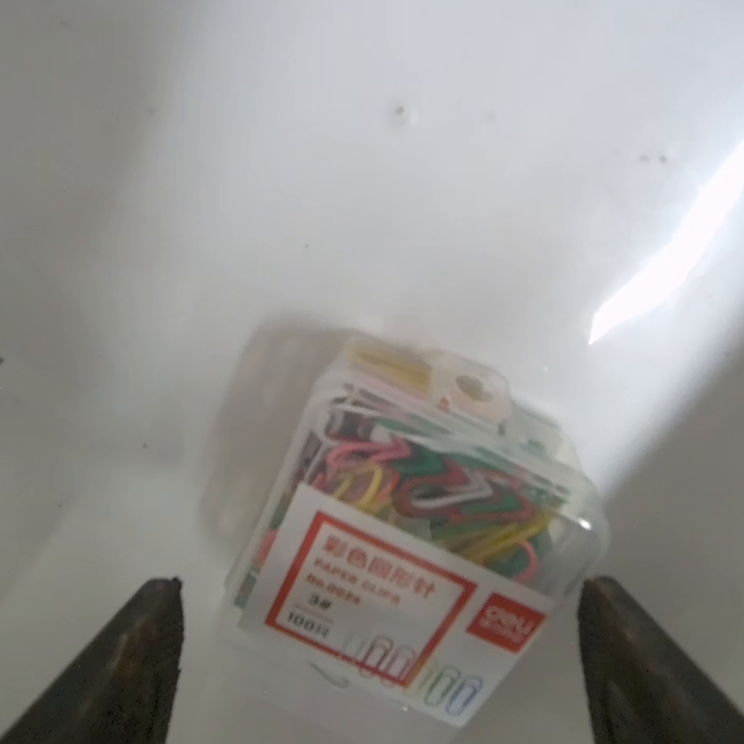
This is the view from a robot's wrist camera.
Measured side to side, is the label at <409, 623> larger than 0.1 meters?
no
